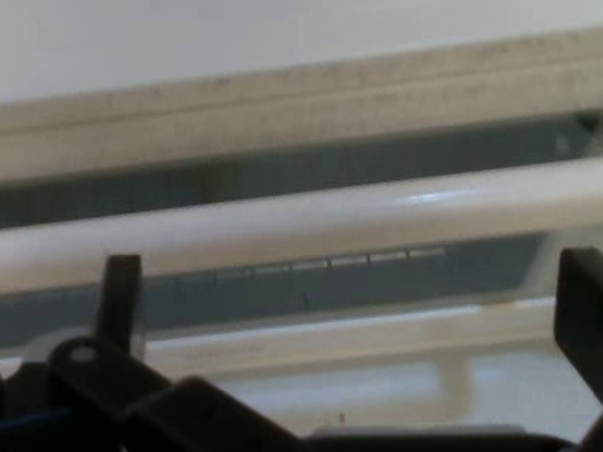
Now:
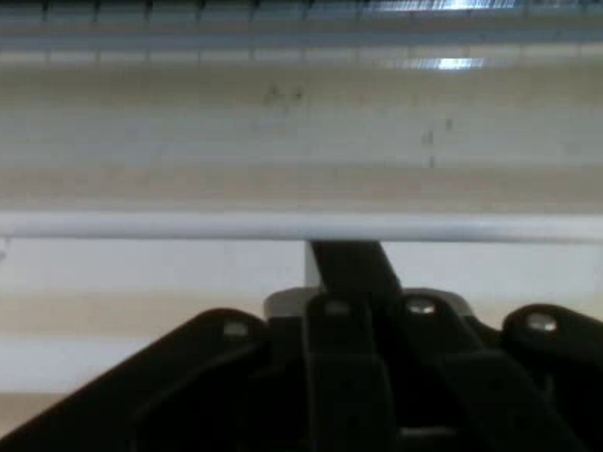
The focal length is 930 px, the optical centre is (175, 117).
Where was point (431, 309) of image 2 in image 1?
on the gripper
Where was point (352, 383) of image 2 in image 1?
on the gripper
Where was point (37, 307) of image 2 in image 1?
out of view
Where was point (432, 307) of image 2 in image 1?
on the gripper
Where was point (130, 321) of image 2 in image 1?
out of view
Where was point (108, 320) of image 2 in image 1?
out of view
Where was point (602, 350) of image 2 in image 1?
on the gripper
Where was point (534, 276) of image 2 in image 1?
out of view
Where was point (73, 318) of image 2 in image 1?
out of view
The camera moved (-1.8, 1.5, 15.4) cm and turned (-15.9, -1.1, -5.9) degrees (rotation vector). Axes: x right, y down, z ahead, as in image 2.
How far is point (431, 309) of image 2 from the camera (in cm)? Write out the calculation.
Same point in image 1: it moves with the camera, so can't triangulate
Depth: about 13.6 cm
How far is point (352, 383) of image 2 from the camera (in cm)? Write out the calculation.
Same point in image 1: it moves with the camera, so can't triangulate
Depth: about 11.0 cm
